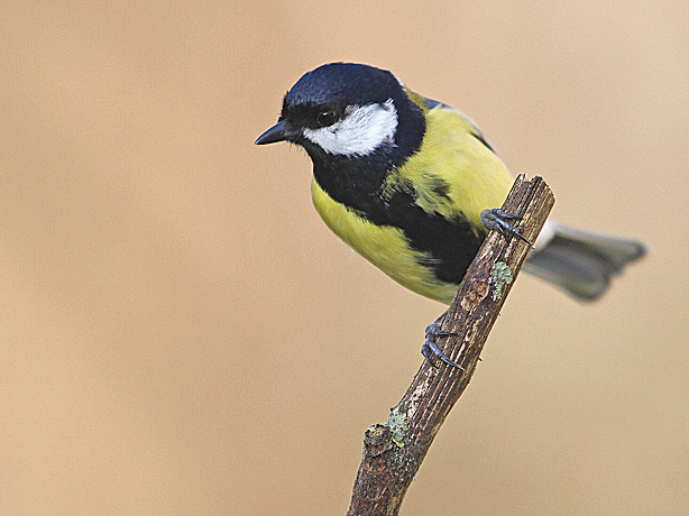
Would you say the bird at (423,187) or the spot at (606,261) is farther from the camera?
The spot at (606,261)

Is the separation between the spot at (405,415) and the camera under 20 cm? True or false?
False

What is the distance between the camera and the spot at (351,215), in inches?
13.3 in

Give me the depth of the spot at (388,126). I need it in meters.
0.331 m

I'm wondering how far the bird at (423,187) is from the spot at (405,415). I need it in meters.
0.075 m

